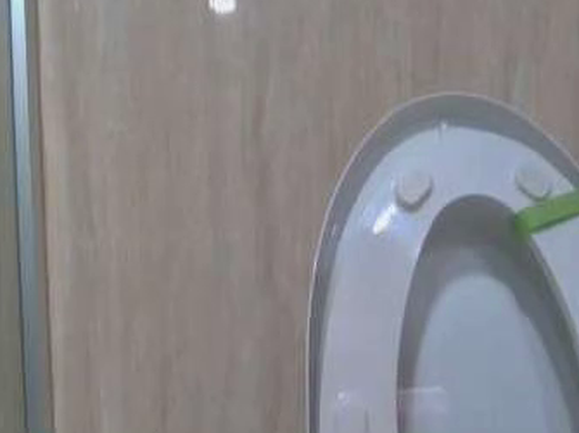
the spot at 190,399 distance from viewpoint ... 92 cm
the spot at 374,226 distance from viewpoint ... 66 cm
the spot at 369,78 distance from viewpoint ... 96 cm
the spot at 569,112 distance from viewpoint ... 98 cm
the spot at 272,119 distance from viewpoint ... 96 cm
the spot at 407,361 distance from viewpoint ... 66 cm
